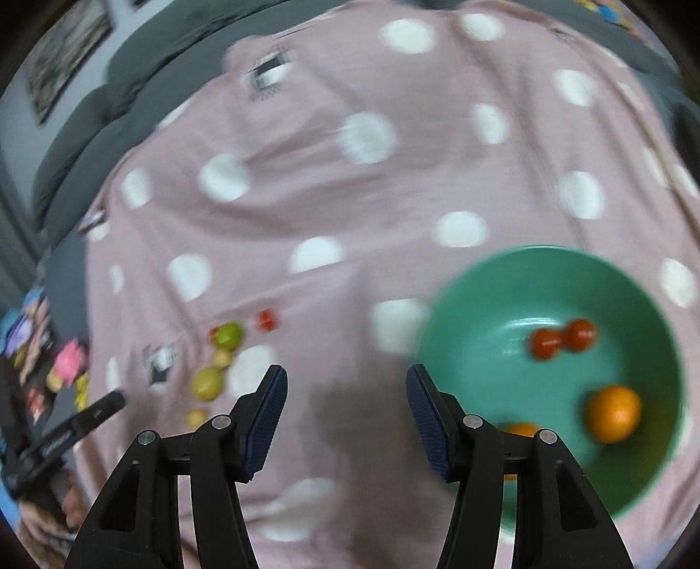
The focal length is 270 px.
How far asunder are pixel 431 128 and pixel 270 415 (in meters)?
0.38

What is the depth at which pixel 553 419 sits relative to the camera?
0.15 metres

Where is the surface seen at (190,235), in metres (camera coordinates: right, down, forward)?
(-0.244, -0.100, 0.357)

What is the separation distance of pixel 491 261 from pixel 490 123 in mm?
283

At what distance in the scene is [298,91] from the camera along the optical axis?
0.876ft

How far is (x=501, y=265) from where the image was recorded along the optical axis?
0.19 meters

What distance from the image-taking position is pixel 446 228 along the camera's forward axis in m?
0.35

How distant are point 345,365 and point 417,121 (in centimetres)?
31.7

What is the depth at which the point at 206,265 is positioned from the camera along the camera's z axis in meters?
0.36

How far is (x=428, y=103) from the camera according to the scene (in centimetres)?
28.0

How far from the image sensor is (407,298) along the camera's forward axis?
0.867 feet

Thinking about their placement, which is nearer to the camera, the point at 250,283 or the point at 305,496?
the point at 305,496

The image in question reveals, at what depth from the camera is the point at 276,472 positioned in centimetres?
20.1

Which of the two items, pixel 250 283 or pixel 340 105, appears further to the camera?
pixel 250 283

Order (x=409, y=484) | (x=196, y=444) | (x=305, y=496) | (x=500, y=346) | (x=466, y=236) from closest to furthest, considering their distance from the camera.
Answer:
(x=196, y=444)
(x=409, y=484)
(x=305, y=496)
(x=500, y=346)
(x=466, y=236)

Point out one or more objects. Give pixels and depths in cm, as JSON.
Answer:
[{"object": "bowl", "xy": [490, 280], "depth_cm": 19.3}]

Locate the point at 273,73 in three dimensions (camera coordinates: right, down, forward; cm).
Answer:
(-10.2, -30.6, 25.9)

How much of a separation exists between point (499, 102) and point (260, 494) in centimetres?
57.7
